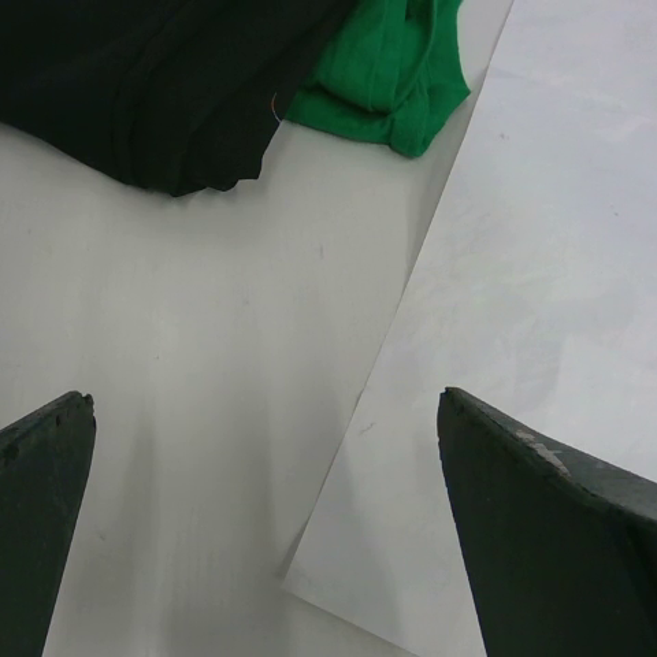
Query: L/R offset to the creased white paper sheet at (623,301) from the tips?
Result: Right: 137mm
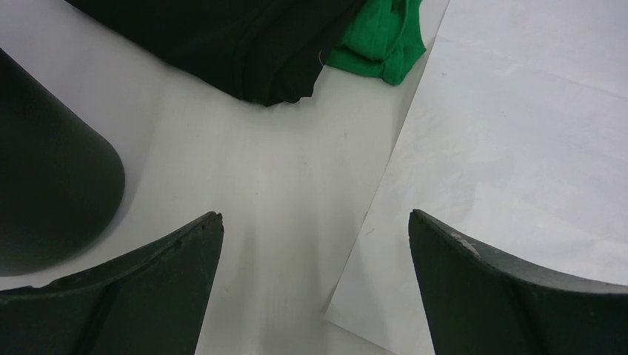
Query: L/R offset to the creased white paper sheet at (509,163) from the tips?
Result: Right: 137mm
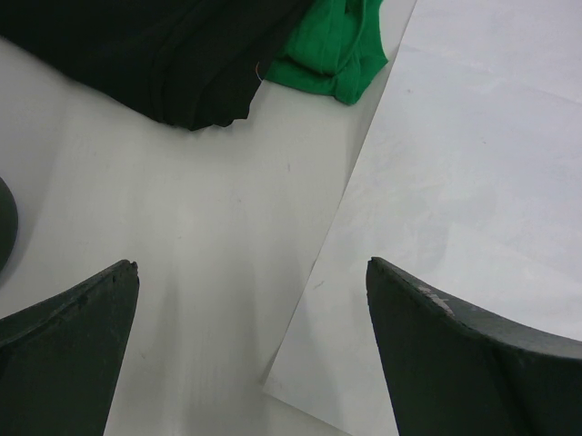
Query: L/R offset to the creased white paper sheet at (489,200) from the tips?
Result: Right: 137mm
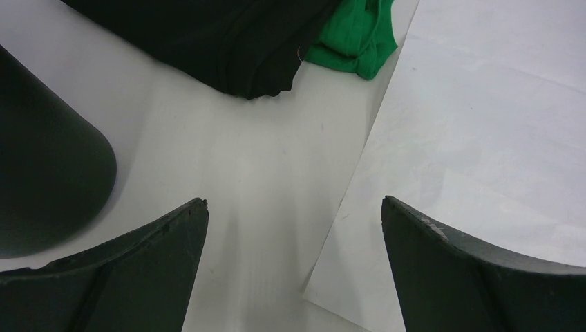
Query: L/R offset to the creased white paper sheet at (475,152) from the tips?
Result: Right: 137mm
